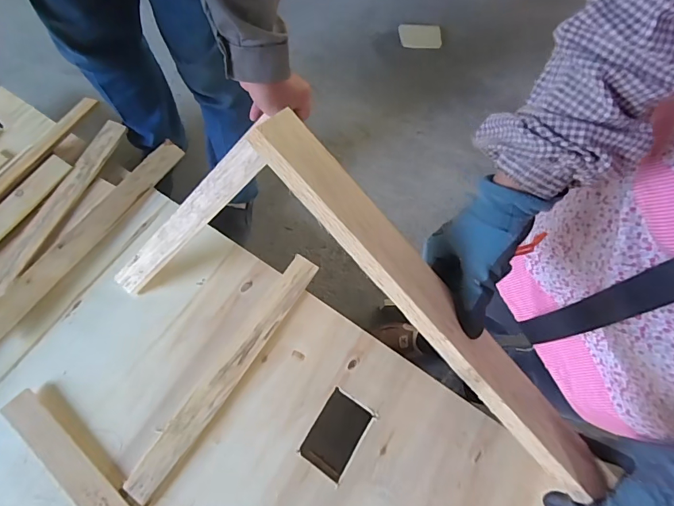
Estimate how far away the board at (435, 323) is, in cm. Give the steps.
Endpoints: (263, 118), (597, 497)
True size ≈ 40.3 cm
Size in pixels = √((597 − 263)² + (497 − 118)²) = 505 px
Focal length ≈ 410 px
Depth = focal length × true size ÷ size in pixels = 410 × 40.3 ÷ 505 = 32.7 cm
